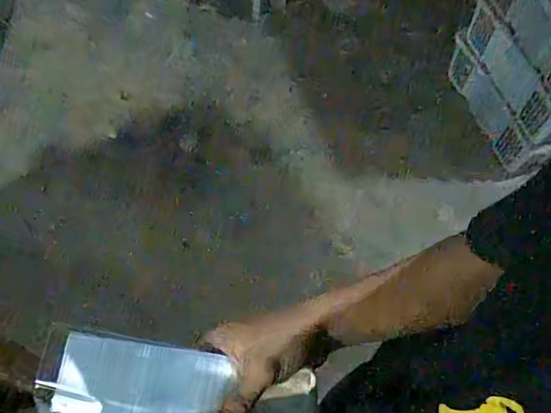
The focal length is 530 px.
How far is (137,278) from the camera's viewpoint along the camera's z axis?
68.8 centimetres

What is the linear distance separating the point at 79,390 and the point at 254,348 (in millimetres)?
126

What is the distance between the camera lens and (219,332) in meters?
0.401

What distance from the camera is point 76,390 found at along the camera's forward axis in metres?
0.351

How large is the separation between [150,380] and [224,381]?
0.053 m

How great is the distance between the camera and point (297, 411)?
0.371m

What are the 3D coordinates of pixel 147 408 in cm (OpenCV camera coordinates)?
(-9.0, 14.3, 35.9)

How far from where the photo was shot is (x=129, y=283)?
0.692 metres

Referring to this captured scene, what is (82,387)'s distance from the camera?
35.4cm

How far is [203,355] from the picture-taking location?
15.06 inches

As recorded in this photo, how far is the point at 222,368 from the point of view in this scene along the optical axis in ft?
1.244

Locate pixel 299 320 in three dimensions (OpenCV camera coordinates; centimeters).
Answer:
(1.9, 8.9, 40.3)

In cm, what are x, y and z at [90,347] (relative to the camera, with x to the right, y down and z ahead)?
(-13.3, 10.2, 36.9)

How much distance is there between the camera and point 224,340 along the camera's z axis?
0.396 meters
